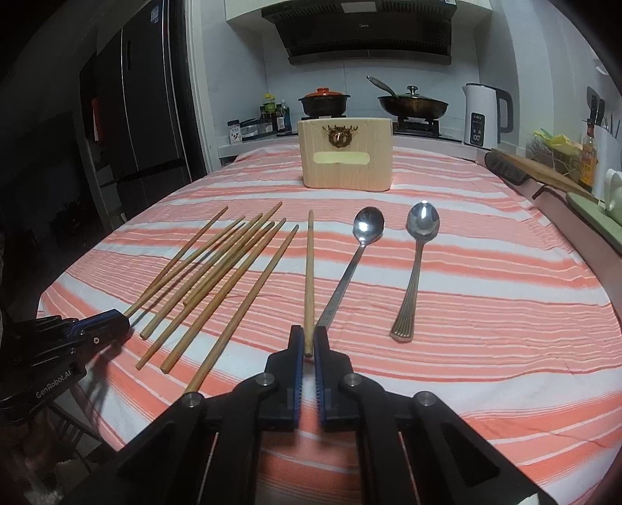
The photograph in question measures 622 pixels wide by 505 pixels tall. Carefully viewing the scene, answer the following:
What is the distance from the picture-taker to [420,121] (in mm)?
836

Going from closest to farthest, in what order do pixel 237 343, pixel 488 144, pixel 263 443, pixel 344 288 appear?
pixel 263 443, pixel 237 343, pixel 344 288, pixel 488 144

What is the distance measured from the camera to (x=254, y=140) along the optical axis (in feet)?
3.068

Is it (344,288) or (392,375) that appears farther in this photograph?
(344,288)

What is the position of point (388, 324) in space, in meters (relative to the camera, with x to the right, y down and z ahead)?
(0.057, 0.039, 0.158)

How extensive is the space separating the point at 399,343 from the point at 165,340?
0.172 m

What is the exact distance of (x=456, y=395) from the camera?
10.3cm

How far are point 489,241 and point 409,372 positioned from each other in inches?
8.35

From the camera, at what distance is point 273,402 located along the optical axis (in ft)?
0.210

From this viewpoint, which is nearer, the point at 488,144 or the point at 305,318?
the point at 305,318

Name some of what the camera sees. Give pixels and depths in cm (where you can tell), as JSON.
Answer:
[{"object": "white kettle", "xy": [486, 115]}, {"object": "wooden utensil box", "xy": [346, 155], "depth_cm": 36.1}]

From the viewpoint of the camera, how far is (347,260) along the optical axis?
22.5 cm

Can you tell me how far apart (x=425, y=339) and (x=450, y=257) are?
0.370 ft

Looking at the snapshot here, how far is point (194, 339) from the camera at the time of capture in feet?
0.525

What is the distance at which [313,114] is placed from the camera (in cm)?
95.5

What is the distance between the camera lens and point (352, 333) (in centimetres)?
15.5

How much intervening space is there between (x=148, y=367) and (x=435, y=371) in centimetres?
19.5

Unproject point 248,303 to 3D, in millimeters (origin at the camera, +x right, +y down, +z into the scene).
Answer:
(-46, 28, 184)
